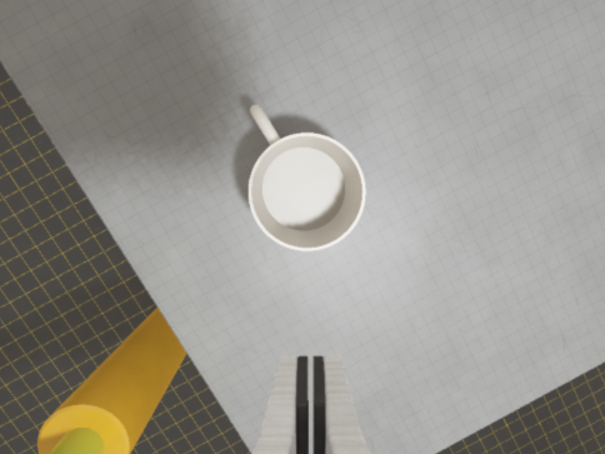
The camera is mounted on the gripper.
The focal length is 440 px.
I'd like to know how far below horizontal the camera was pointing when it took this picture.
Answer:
Around 83°
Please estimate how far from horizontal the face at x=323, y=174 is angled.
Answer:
Around 0°
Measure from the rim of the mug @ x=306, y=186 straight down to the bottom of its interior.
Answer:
Around 8 cm
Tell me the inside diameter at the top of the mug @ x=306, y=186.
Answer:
Around 9 cm
